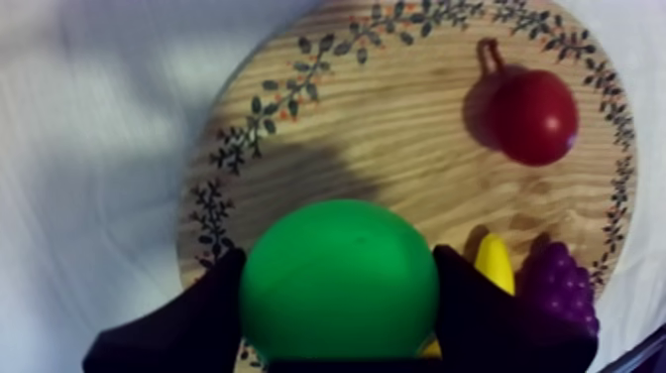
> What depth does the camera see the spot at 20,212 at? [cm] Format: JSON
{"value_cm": 18.4}
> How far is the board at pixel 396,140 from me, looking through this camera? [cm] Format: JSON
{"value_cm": 20.4}
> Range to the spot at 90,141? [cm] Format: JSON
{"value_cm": 18.1}
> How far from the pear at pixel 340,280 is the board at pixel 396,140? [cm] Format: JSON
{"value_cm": 11.6}
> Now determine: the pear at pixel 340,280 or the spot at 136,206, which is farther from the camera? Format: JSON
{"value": "spot at 136,206"}
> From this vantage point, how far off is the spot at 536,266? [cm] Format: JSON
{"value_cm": 23.3}
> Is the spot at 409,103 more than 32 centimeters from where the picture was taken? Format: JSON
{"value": false}
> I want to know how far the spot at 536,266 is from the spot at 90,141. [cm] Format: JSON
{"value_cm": 29.0}
